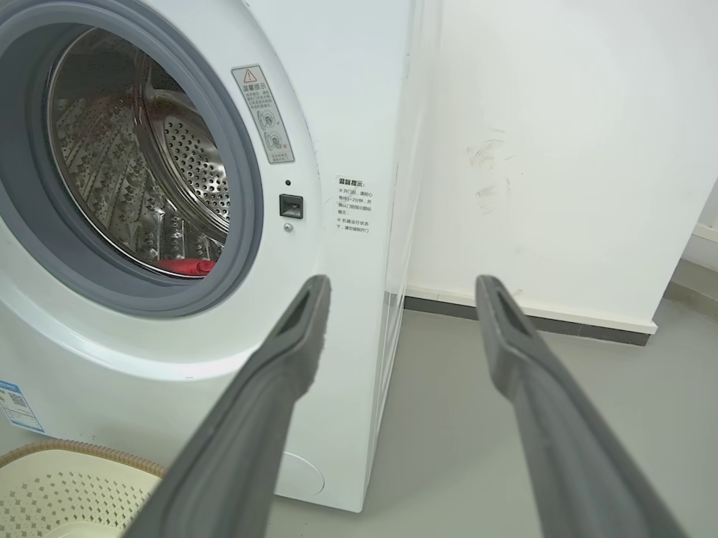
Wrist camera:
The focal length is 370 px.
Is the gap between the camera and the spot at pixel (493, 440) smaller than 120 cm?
Yep.
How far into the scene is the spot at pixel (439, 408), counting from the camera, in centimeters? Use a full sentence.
The estimated depth of the spot at pixel (439, 408) from the camera is 74.6 cm.
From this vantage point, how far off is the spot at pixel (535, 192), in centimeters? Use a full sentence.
The spot at pixel (535, 192) is at a depth of 82.5 cm.
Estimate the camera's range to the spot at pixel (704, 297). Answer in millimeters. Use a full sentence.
The distance between the lens and the spot at pixel (704, 297) is 1084 mm.
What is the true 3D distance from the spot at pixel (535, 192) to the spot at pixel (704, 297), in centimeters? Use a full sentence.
distance from the spot at pixel (535, 192) to the spot at pixel (704, 297) is roughly 81.1 cm
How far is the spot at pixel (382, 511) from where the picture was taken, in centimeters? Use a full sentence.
From the viewpoint of this photo, the spot at pixel (382, 511) is 56.9 cm away.
